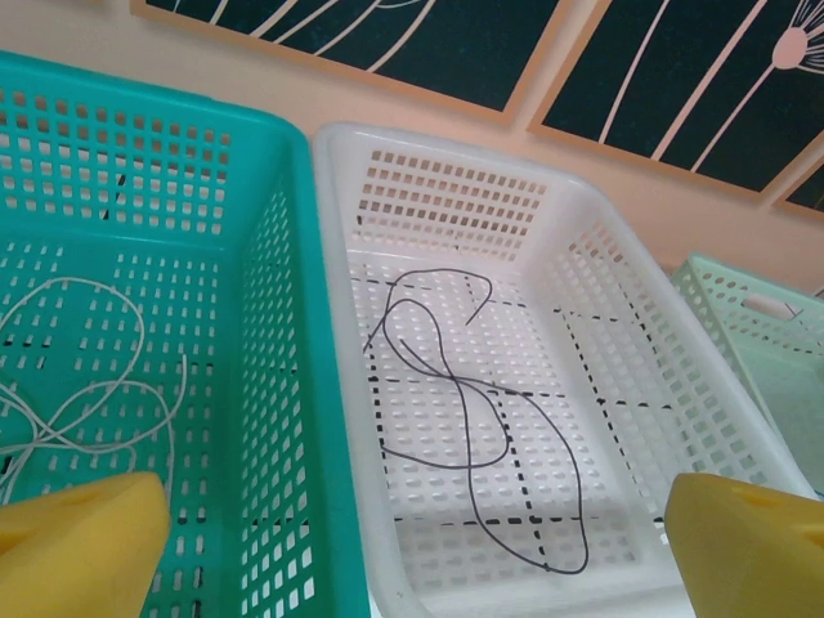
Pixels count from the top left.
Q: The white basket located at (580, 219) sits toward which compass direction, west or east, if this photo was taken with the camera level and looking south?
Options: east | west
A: west
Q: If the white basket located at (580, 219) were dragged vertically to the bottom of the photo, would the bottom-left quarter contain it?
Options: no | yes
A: no
